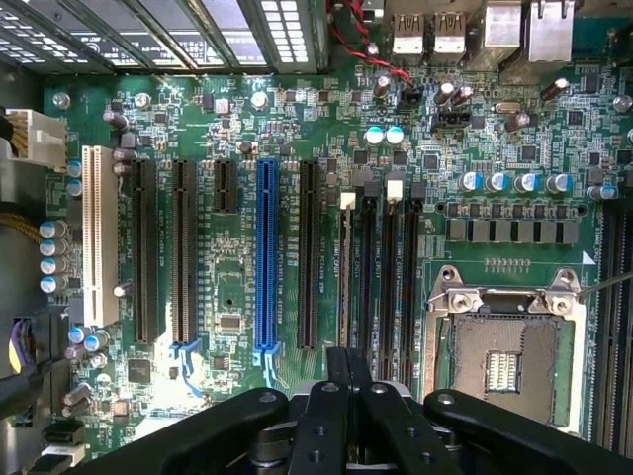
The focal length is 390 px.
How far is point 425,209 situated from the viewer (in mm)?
187

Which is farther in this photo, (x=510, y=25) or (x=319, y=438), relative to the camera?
(x=510, y=25)

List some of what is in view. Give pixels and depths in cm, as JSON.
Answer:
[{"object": "empty processor socket", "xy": [504, 362], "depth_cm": 18.7}]

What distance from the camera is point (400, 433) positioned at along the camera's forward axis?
8.4 cm

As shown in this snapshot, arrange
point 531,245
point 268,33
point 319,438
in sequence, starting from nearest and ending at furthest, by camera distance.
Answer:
1. point 319,438
2. point 268,33
3. point 531,245

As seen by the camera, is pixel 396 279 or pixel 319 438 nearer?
pixel 319 438

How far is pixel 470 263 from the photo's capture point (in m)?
0.19

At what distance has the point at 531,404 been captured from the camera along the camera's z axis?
18.7 centimetres

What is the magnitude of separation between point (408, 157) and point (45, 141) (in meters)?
0.17

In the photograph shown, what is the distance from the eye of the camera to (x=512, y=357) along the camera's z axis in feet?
0.61

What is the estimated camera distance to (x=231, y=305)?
0.20 metres

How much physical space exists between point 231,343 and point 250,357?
12 mm

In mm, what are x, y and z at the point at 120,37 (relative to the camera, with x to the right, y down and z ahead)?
(-79, -83, 155)

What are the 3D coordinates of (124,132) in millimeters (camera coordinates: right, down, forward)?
(-96, -55, 193)

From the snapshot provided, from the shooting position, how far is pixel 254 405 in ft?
0.32

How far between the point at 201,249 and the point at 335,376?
0.340 ft

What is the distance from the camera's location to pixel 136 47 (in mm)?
164

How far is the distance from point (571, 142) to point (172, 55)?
0.19m
